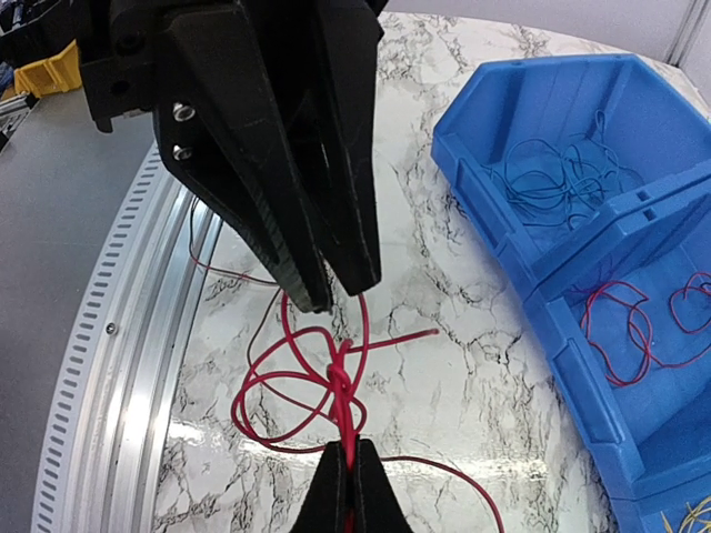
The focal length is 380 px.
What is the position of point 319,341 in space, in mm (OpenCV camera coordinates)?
(-19, 56, 271)

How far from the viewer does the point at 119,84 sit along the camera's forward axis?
0.307 feet

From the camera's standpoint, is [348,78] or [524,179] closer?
[348,78]

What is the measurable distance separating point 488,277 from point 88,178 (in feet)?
1.468

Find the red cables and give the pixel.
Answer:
[340,383]

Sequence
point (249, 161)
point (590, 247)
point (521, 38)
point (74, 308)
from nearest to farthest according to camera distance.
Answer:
point (249, 161), point (590, 247), point (74, 308), point (521, 38)

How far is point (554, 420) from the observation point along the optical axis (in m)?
0.230

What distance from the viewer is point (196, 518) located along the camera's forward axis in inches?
8.27

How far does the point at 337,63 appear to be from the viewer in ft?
0.287

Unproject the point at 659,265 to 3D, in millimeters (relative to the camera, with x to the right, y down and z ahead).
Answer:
(294, 2, 277)

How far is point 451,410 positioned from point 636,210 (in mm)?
174

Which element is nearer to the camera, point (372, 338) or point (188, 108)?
point (188, 108)

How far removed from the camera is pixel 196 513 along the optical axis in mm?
212

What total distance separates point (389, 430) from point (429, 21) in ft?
1.844

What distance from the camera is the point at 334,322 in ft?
0.910

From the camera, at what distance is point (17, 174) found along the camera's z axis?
1.345ft

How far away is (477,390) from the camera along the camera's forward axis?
0.808ft

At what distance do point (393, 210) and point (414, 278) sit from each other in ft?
0.217
